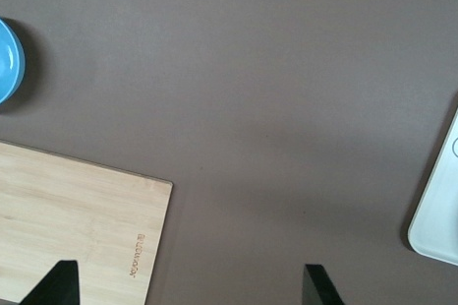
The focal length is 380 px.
The cutting board at <53, 208> is located 44.4 cm from the end effector's fingertips.
